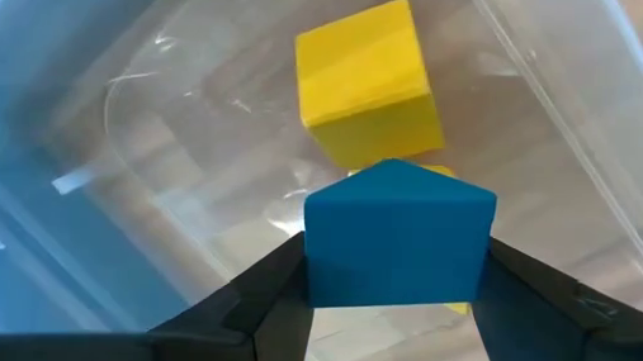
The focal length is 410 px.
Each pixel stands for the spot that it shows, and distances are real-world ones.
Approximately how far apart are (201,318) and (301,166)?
0.068 m

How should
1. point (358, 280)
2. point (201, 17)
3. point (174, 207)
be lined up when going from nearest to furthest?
1. point (358, 280)
2. point (201, 17)
3. point (174, 207)

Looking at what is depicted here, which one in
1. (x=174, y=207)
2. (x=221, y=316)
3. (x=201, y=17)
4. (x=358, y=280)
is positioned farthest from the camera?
(x=174, y=207)

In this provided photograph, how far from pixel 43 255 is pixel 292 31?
0.111 metres

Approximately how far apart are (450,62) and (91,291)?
0.139m

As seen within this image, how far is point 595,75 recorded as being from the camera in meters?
0.098

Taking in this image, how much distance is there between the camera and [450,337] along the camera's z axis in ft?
0.459

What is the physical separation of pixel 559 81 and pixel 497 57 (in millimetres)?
17

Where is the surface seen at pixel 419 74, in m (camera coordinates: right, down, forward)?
(0.021, -0.023, 0.088)

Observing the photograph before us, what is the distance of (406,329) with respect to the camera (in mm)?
143

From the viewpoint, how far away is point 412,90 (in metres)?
0.088

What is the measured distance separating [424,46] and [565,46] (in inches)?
1.38

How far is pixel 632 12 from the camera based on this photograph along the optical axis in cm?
9.1

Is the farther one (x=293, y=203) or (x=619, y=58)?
(x=293, y=203)

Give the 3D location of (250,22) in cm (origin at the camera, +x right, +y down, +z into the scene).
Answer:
(-1.9, -4.3, 11.2)

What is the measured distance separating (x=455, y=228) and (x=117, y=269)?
4.84 inches

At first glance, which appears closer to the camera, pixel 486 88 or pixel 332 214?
pixel 332 214

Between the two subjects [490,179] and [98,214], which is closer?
[490,179]

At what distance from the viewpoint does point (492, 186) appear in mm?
116

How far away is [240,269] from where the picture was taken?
14.7 centimetres

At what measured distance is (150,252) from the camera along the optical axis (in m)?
0.153

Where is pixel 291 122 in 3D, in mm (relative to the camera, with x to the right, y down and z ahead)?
(-9, -17, 121)

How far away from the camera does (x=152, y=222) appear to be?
0.482 feet
